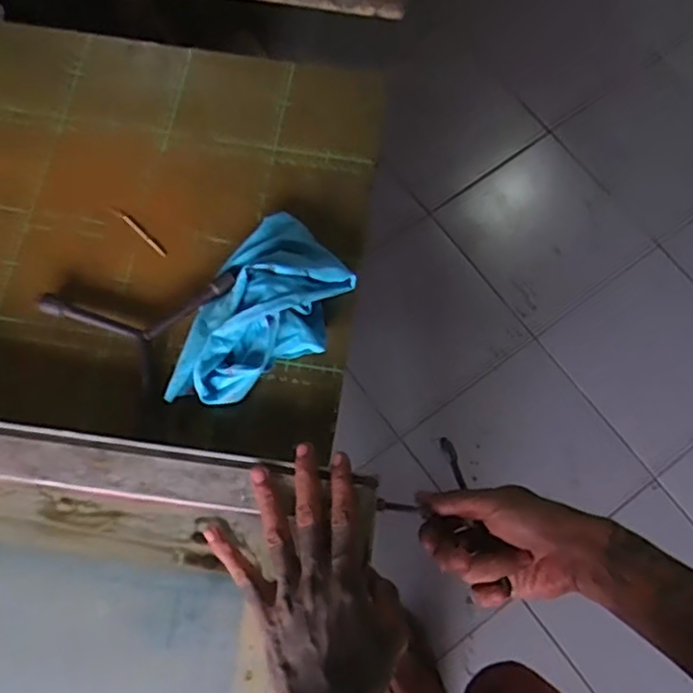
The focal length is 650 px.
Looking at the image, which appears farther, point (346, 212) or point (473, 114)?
point (473, 114)

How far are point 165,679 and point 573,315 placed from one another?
1.335 meters

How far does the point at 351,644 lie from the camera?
43.1cm

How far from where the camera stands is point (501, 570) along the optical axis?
0.477 meters

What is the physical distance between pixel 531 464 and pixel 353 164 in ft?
3.188

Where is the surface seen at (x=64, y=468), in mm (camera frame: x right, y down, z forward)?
(-204, 88, 468)

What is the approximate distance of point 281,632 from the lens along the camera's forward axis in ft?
1.448

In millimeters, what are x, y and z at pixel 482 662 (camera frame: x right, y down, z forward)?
(269, 625, 1285)

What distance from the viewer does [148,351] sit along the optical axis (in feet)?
1.750

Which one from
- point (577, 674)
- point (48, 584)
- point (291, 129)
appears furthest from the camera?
point (577, 674)

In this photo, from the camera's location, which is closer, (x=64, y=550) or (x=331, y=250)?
(x=64, y=550)

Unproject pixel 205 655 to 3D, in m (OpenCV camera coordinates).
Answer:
(-0.102, 0.224, 0.471)

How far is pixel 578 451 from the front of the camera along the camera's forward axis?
1374 mm

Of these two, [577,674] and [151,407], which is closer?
[151,407]

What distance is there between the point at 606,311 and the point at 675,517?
0.476m

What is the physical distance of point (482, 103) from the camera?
5.150ft

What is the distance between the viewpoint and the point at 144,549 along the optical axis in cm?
49.1

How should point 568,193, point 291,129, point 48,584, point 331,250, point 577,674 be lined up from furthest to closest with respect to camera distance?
point 568,193 > point 577,674 > point 291,129 > point 331,250 > point 48,584

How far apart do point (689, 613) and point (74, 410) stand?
0.458 meters

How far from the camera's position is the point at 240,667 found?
46.9 cm

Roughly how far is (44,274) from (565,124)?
140.9 cm

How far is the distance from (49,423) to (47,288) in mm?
116

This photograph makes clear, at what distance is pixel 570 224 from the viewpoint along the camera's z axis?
1517 mm
